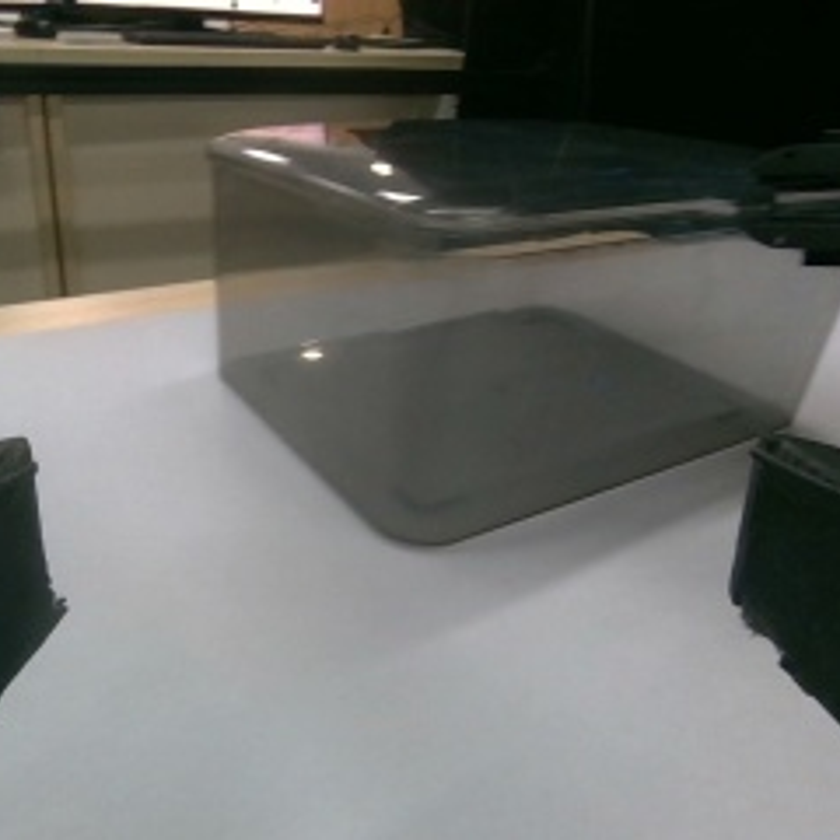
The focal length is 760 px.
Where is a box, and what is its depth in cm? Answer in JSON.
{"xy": [516, 330], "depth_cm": 22.0}
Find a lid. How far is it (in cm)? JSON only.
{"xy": [477, 183], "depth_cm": 24.9}
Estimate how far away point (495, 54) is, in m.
1.35
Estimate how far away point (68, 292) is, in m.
1.52
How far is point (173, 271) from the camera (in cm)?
162.2
